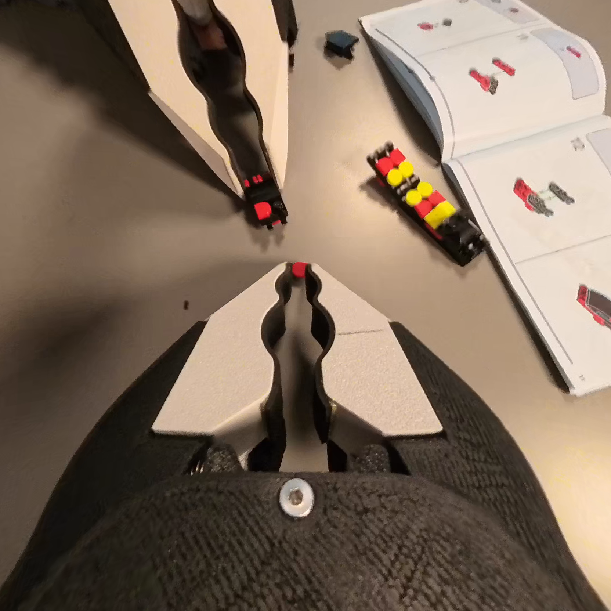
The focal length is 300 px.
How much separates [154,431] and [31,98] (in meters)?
0.26

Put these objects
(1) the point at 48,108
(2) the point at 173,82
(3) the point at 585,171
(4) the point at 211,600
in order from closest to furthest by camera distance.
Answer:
(4) the point at 211,600
(2) the point at 173,82
(3) the point at 585,171
(1) the point at 48,108

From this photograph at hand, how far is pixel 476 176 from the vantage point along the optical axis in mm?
165

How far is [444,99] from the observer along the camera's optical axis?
161 mm

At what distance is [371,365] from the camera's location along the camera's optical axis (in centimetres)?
8.1

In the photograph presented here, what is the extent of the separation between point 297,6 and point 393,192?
6.91 inches

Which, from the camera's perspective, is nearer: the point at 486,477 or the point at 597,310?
the point at 486,477

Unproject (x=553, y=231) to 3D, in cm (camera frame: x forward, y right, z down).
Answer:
(15.7, 13.1, -3.9)

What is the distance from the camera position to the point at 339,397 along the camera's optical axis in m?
0.07

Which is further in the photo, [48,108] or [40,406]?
[48,108]

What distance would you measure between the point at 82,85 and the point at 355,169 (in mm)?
200

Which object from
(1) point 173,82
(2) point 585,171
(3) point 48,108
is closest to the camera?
(1) point 173,82

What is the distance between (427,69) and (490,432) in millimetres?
195

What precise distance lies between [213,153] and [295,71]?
10.3 centimetres

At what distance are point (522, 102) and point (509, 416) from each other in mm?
170

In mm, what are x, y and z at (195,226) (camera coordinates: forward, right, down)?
(166, -63, -46)

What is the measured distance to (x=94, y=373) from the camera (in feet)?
0.48

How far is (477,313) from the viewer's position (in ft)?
0.49

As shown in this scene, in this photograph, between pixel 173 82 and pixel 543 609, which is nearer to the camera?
pixel 543 609

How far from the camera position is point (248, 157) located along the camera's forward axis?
177 mm

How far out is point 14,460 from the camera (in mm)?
137

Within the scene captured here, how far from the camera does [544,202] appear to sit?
6.35 inches

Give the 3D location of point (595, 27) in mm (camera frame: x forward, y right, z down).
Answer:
(195, 195, -188)
